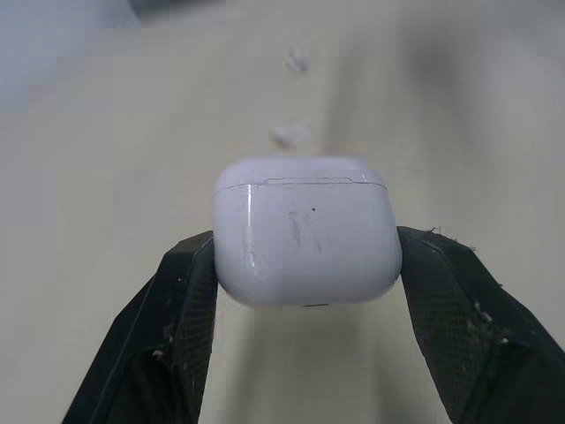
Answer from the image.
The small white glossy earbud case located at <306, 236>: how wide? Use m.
0.048 m
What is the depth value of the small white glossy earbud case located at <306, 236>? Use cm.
8.5 cm
